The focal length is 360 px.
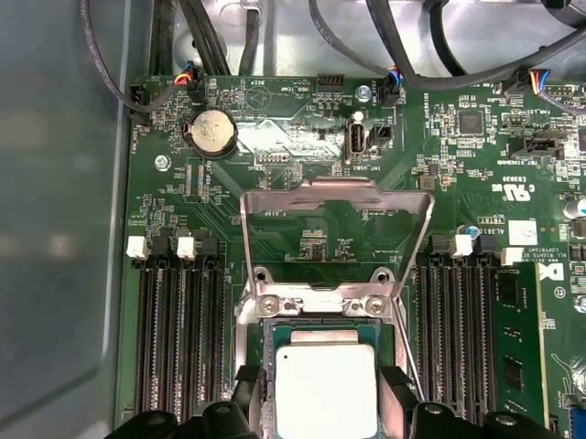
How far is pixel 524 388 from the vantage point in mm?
139

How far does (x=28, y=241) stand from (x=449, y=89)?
17.8cm

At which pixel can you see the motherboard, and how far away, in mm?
(458, 164), 171 mm

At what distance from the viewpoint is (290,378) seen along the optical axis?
0.496ft

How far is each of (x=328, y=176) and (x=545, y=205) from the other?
0.339ft

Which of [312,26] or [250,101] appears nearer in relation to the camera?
[250,101]

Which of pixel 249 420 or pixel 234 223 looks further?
pixel 234 223

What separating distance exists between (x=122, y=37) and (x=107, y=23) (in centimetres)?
1.2

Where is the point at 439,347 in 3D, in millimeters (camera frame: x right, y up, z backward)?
(66, -54, -159)

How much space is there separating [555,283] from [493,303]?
0.115ft

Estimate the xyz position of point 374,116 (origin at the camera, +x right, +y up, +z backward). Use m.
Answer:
(0.039, 0.052, -0.173)

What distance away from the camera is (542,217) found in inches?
6.65

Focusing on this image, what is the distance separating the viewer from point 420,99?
0.174 metres

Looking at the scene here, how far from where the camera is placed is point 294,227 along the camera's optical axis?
16.7cm

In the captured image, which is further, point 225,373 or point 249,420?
point 225,373

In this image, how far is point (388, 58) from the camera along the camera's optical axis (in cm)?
19.0

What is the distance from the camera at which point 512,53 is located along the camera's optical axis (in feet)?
0.630

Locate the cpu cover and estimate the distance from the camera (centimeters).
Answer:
(335, 186), 10.8 centimeters

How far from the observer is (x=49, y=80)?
11.7cm
